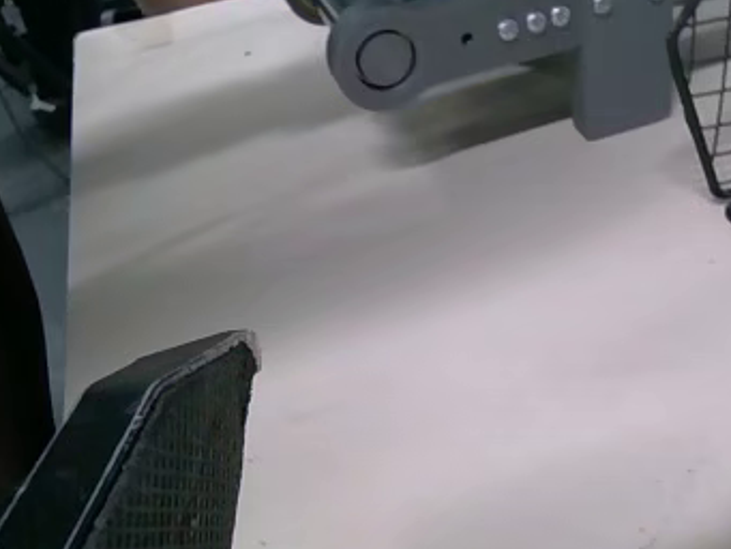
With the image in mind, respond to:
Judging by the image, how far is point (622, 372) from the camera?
24.4 centimetres

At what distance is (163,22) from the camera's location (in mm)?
576

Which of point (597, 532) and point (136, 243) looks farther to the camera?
point (136, 243)

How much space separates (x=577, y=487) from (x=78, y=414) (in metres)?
0.164

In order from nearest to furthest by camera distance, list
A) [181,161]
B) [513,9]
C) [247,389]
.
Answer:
1. [247,389]
2. [513,9]
3. [181,161]

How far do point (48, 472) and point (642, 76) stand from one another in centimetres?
32.1

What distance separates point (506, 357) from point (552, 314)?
24mm

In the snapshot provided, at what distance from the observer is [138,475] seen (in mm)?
70

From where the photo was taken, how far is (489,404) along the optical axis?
0.244m

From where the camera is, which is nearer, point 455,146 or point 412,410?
point 412,410

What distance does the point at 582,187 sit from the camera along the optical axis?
0.327 meters

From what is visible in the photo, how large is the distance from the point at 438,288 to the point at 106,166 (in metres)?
0.203

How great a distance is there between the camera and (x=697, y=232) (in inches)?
11.50

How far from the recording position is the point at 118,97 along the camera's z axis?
491mm

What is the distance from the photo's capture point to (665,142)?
1.122 feet

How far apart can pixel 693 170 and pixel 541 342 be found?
114 millimetres

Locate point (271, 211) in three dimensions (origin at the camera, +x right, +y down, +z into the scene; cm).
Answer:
(-3.8, -2.6, 35.7)

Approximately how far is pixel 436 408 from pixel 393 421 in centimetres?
1.3

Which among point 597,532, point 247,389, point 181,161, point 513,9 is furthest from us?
point 181,161

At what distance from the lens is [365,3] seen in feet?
1.000

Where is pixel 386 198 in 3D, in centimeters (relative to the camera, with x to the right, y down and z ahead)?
(0.9, -3.1, 34.8)

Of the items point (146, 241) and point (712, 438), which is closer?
point (712, 438)

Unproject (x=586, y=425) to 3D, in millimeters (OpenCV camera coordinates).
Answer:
(61, 42, 229)
